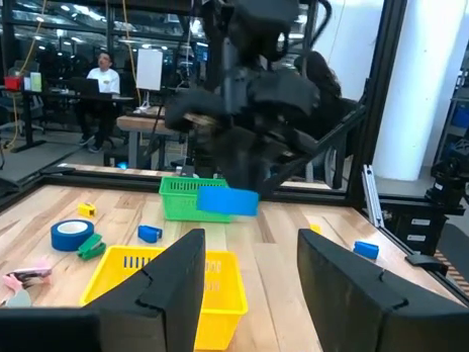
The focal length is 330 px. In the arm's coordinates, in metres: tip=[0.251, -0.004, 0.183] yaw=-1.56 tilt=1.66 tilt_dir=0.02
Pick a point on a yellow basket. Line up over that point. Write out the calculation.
Yellow basket: at (219, 284)
Going straight down, the gripper lands: below the picture
Offset right in the picture ≈ 0.000 m
Offset up in the picture ≈ 0.257 m
Picture right, in the arm's axes = (cos(yaw), sin(yaw)) = (cos(-1.56), sin(-1.56)) = (0.011, -1.000)
Picture up, in the arm's axes = (-sin(yaw), cos(yaw)) = (1.000, 0.011)
Move = offset right × picture right + offset up × picture up = 0.000 × (0.011, -1.000) + 0.257 × (1.000, 0.011) = (0.257, 0.003) m
New position = tip + move = (0.251, -0.004) + (0.257, 0.003) = (0.508, -0.001) m
Length of the move = √(0.257² + 0.003²) = 0.257 m
Lined up already (within 0.02 m)? 0.257 ≥ 0.02, so no
